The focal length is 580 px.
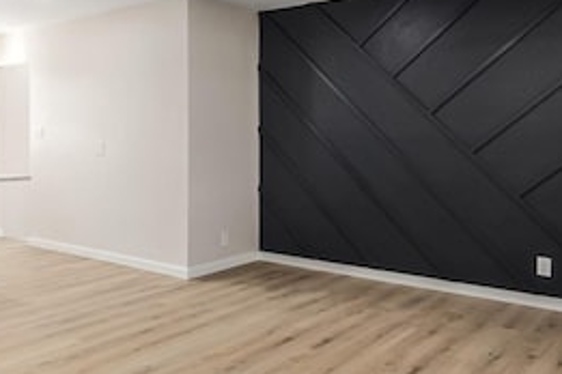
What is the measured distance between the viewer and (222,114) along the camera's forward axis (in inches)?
222

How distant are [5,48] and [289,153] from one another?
3.92 m

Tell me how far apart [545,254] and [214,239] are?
8.85ft

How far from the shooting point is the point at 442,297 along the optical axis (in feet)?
16.6

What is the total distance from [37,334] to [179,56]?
108 inches

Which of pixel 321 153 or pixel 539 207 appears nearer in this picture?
pixel 539 207

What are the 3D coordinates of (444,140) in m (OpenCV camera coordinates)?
(1.30, -0.40, 5.16)

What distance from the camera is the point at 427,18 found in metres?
5.16

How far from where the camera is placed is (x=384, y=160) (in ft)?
17.8

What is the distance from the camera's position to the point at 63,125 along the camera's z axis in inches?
243

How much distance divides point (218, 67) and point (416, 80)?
1785 mm

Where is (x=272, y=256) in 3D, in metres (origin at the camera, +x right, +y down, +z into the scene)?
(-0.14, 0.71, 6.19)

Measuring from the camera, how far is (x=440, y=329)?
4219 millimetres

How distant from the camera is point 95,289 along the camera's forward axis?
15.6 ft

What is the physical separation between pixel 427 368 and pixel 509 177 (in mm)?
2030

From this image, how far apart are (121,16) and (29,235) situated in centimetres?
287

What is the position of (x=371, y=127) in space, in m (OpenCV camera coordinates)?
(0.77, -0.55, 5.48)

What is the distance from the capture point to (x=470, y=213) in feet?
16.7

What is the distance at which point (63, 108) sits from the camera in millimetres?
6143

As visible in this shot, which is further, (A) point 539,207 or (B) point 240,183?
(B) point 240,183
